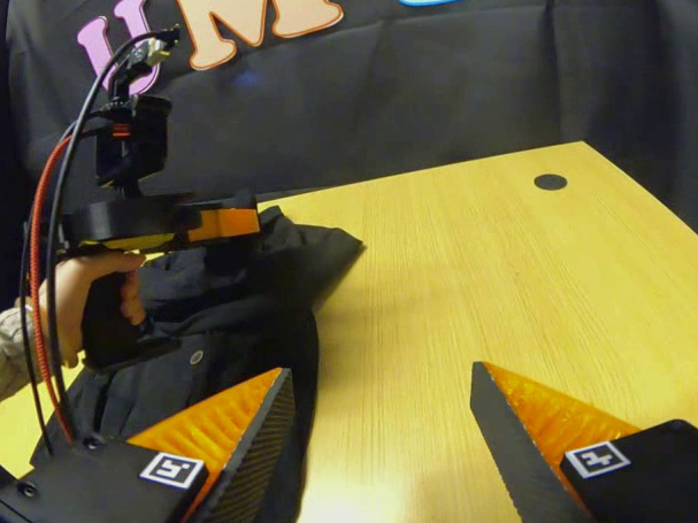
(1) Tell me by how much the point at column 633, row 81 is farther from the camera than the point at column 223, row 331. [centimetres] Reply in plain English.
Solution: By about 15.4 cm.
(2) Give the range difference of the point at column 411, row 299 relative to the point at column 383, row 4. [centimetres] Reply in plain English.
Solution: Looks like -20.5 cm.
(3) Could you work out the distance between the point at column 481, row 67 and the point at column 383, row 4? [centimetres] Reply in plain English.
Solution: My estimate is 24.2 cm.
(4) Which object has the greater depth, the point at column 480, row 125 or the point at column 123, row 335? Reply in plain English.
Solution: The point at column 480, row 125 is further away.
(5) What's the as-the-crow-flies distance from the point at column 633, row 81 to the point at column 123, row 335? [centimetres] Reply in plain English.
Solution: My estimate is 93.9 cm.
